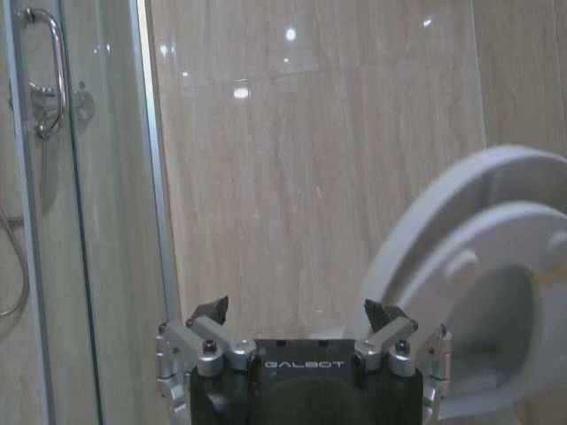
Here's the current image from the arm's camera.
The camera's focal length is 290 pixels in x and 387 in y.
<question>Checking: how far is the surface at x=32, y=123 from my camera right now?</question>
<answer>around 45.4 centimeters</answer>
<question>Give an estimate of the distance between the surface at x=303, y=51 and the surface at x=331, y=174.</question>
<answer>around 31.4 centimeters</answer>
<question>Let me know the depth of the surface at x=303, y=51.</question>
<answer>around 93.1 centimeters</answer>
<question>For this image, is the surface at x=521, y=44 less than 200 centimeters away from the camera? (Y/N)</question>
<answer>Y</answer>
